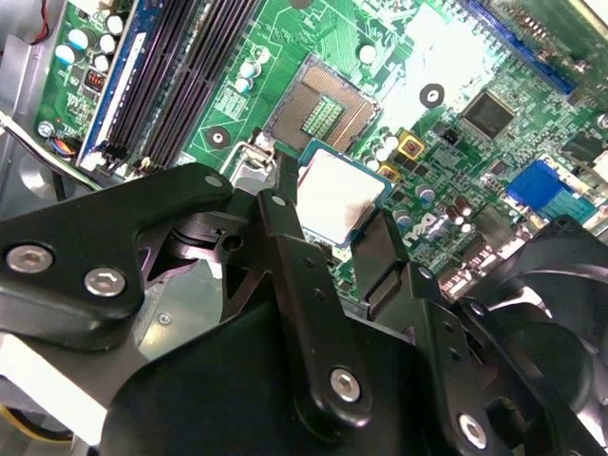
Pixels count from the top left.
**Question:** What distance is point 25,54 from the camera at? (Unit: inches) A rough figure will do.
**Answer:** 7 inches

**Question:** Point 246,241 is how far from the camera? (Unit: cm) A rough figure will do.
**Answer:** 11 centimetres

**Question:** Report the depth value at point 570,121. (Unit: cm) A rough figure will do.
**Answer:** 18 centimetres

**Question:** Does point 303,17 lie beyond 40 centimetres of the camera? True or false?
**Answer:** false

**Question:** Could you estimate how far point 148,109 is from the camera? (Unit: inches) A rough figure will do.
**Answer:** 7 inches

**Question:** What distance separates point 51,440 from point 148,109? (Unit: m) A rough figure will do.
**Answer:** 0.17 metres

